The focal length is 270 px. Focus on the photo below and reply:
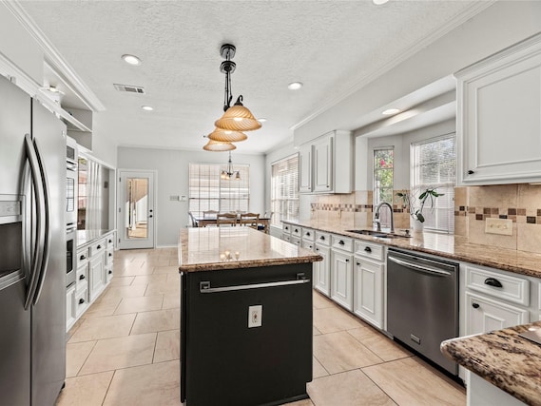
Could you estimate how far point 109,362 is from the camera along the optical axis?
6.78 ft

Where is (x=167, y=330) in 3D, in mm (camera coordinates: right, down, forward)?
(-1019, 1257, 2611)

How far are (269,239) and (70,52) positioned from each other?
8.32ft

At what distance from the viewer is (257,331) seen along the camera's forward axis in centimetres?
161

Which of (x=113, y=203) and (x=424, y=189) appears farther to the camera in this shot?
(x=113, y=203)

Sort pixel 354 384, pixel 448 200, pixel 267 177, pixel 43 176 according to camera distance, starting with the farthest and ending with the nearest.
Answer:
pixel 267 177 → pixel 448 200 → pixel 354 384 → pixel 43 176

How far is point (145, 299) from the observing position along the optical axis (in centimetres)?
334

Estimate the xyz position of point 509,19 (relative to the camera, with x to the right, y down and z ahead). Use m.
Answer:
(1.53, -1.18, 1.81)

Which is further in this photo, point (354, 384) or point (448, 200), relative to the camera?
point (448, 200)

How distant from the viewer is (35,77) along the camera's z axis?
6.98 feet

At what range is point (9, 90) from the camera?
108 cm

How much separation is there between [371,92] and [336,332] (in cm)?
253

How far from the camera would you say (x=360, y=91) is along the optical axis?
3.17m

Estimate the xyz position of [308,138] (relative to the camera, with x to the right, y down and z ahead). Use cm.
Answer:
(61, -107, 448)

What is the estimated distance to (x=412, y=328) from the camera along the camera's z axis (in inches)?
87.6

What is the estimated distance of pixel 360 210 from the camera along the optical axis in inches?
154

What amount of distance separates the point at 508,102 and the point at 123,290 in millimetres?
4453

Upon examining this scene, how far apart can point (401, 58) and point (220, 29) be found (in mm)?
1679

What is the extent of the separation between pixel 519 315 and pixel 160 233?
6.79 meters

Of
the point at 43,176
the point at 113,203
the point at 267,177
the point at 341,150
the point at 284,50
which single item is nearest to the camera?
the point at 43,176

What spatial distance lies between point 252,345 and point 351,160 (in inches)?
118

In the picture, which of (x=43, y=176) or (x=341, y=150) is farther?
(x=341, y=150)

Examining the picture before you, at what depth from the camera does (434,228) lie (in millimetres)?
3174
